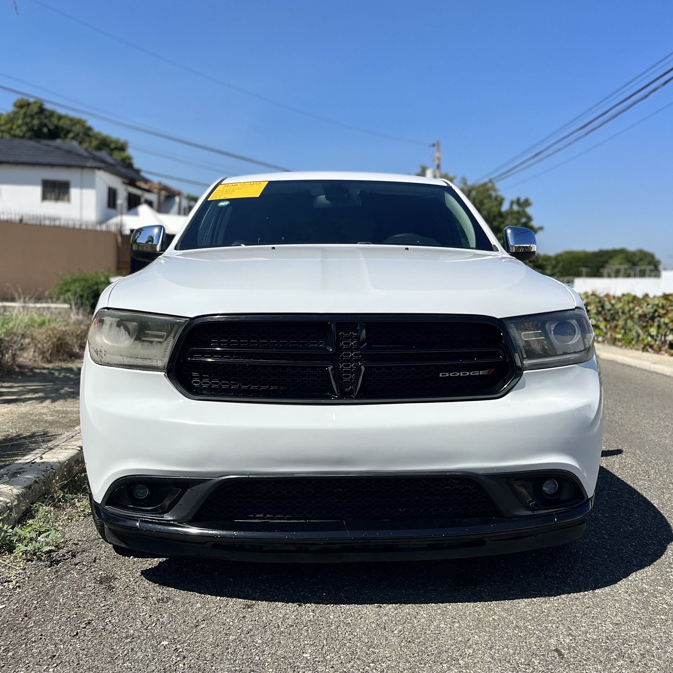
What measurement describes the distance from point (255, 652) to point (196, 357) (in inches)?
38.4

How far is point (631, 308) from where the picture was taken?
1189cm

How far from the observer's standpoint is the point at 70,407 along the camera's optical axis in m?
5.12

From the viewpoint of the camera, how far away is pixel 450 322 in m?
2.26

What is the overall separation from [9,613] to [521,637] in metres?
1.77

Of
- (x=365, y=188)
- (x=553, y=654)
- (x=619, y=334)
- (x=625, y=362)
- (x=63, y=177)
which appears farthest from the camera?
(x=63, y=177)

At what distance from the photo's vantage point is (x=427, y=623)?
224cm

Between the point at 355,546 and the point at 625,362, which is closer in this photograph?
the point at 355,546

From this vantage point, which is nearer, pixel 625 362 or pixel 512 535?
pixel 512 535

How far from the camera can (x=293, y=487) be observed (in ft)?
7.18

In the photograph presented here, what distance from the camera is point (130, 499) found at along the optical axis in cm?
225

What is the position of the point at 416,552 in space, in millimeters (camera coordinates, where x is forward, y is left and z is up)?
(2193, -267, -726)

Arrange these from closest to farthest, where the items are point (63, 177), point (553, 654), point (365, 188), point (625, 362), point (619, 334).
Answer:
point (553, 654) < point (365, 188) < point (625, 362) < point (619, 334) < point (63, 177)

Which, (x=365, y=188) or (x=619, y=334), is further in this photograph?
(x=619, y=334)

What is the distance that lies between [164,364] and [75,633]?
939 mm

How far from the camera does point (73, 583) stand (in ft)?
8.27

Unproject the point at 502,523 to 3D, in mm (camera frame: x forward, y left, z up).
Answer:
(2197, -560, -630)

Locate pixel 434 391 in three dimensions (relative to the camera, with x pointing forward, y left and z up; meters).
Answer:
(2.27, -0.34, -0.19)

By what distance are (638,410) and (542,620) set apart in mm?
4366

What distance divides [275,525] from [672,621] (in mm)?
1428

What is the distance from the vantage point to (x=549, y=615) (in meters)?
2.31

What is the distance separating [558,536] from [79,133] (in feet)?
197

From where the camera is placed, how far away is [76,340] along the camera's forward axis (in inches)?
313
